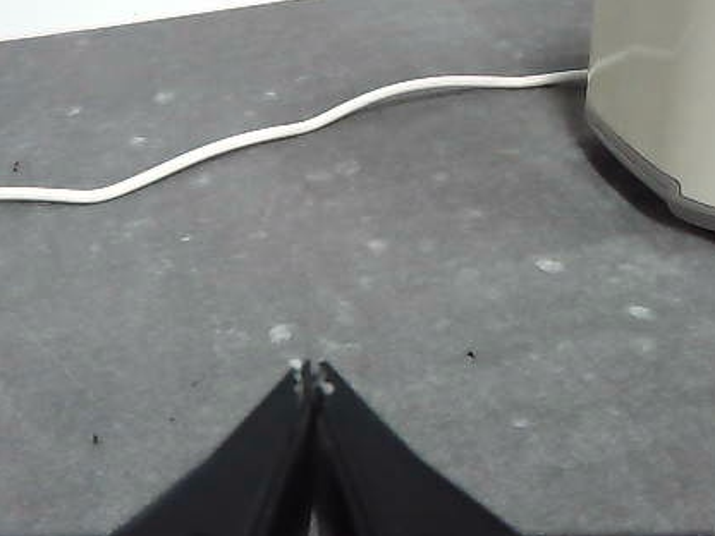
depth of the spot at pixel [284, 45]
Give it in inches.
Roughly 24.9 in
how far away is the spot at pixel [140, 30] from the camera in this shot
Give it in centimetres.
Roughly 69.8 cm
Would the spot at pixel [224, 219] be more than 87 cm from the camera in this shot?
Nope
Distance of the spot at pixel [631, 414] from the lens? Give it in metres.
Roughly 0.281 m
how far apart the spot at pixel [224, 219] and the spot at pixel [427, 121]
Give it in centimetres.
Roughly 15.4 cm
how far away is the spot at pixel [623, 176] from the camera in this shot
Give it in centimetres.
Roughly 41.4 cm
